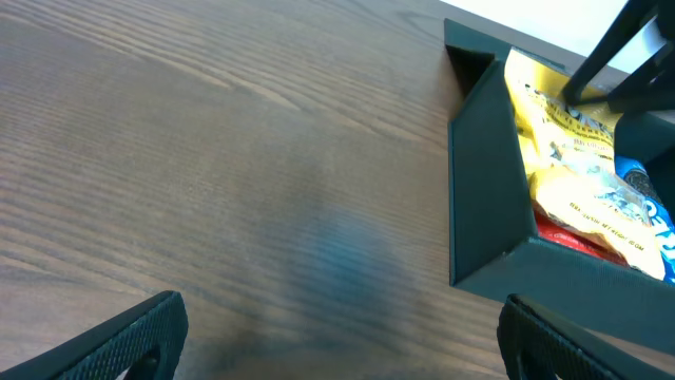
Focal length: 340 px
How far is the box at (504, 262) in front of your fingers, counting only the gripper's forward direction? No need to be exact. -> 0.09m.
is it lined up with the box within 0.05m or not -> No.
How far to the side of the end effector does the small blue packet lie? No need to be exact. -> Right by 0.27m.
How far in front of the end effector tip, along its axis, is the small blue packet? No need to be exact. -> 0.22m.
